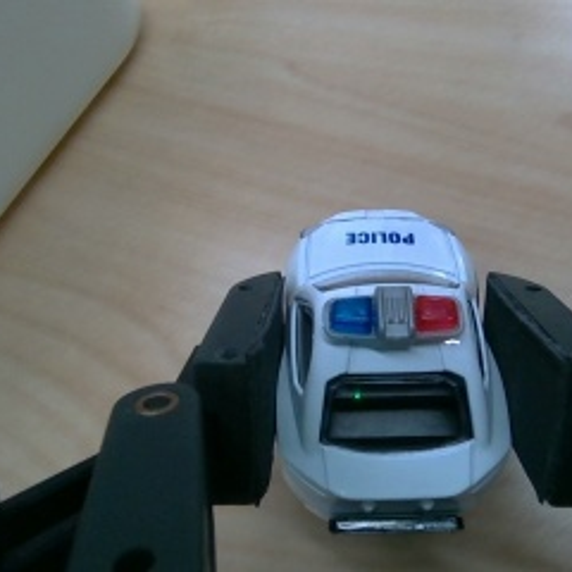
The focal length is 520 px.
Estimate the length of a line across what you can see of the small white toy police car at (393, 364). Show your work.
Real size ≈ 5.4 cm
Opposite edges: (393, 210), (393, 530)
Size in pixels = 530 - 210 = 320 px
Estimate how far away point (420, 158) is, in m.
0.153
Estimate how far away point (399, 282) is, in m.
0.087
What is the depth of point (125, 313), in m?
0.147
